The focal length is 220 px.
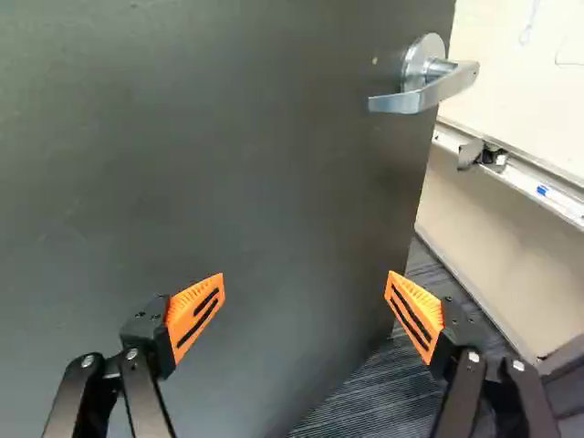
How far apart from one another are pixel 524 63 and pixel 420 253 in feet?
3.102

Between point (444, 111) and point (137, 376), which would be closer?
point (137, 376)

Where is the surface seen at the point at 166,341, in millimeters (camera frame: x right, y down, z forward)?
(-71, 61, 115)

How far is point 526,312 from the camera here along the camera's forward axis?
774 mm

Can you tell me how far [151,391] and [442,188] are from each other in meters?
1.321

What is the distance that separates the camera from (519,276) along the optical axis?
78.0 centimetres

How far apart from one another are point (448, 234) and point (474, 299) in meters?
0.332

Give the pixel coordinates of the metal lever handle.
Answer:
(424, 87)

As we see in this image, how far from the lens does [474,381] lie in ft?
0.296

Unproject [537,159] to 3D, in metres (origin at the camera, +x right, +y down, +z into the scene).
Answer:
(0.601, -0.173, 0.530)

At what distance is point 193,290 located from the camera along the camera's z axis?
148 millimetres

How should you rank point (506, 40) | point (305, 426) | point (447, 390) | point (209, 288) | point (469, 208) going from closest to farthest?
point (447, 390)
point (209, 288)
point (506, 40)
point (305, 426)
point (469, 208)

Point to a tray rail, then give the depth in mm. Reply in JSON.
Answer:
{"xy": [516, 173], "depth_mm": 594}

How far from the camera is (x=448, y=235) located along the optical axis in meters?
1.129

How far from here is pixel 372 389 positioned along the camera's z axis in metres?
0.835

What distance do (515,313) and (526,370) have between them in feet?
3.540

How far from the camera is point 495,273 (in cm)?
89.0

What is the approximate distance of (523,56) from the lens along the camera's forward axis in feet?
1.595
